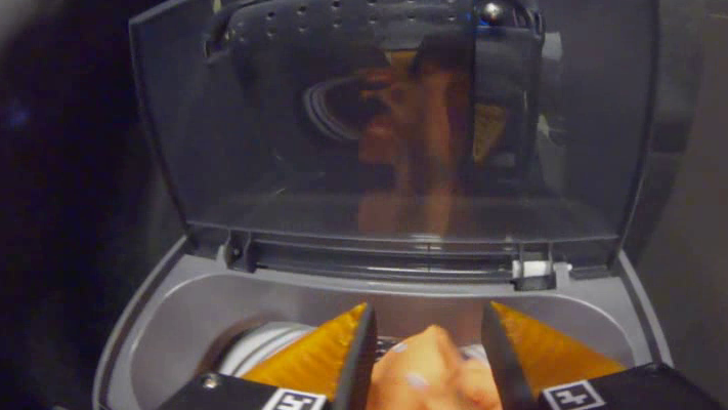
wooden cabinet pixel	No wooden cabinet in view
point (153,197) depth estimate	354 mm
point (368,267) farther than point (216,92) by	46 mm
spatial distance point (334,200) to the hinge bar near (383,256)	57 mm
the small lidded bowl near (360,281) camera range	No small lidded bowl visible
grey washing machine position in the image	(178,318)
